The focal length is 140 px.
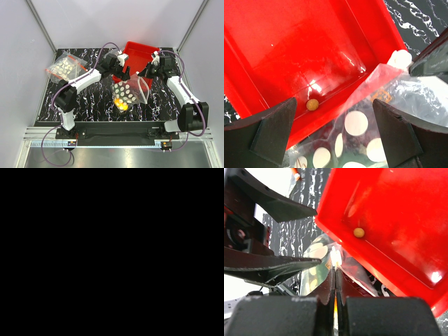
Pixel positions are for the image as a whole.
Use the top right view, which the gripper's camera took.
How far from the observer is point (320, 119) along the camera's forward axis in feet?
0.68

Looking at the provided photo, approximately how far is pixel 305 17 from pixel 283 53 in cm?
8.7

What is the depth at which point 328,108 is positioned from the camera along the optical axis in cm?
23.4

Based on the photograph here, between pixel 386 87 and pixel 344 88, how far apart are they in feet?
0.49

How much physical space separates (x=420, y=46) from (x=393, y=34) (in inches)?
6.57

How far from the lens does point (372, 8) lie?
0.26 meters

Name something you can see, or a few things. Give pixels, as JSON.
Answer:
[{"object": "zipper", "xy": [371, 82]}]

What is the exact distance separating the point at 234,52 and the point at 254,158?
0.24m

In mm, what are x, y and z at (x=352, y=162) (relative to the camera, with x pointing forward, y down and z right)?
(182, 104, 21)

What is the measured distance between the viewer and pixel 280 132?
0.11m

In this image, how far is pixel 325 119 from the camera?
21.0cm

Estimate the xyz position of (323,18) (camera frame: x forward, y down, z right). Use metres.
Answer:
(0.291, -0.144, -0.027)

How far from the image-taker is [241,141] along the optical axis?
63mm

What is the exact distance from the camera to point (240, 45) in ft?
0.81

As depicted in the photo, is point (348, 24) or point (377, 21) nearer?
point (377, 21)

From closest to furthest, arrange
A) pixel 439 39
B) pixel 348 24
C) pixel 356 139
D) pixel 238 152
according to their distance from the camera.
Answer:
pixel 238 152 → pixel 439 39 → pixel 356 139 → pixel 348 24

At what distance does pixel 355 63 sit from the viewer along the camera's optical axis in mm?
308

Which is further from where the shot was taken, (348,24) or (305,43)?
(348,24)
